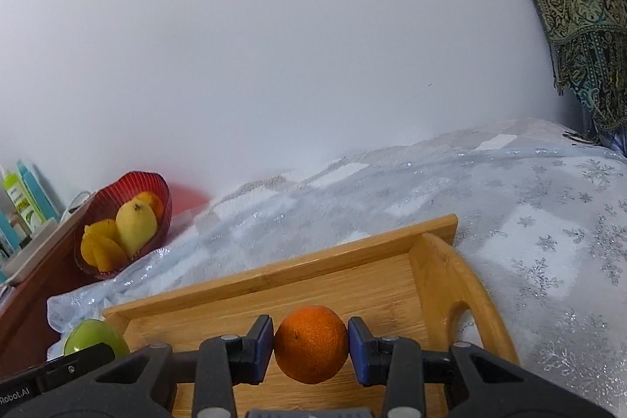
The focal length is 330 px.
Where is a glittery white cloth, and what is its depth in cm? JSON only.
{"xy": [560, 232], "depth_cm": 20.0}
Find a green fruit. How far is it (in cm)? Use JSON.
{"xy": [89, 332], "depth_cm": 20.5}
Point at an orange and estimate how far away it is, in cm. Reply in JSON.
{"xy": [310, 343], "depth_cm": 12.7}
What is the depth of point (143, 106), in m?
0.515
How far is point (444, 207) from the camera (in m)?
0.282
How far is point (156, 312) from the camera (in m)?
0.301
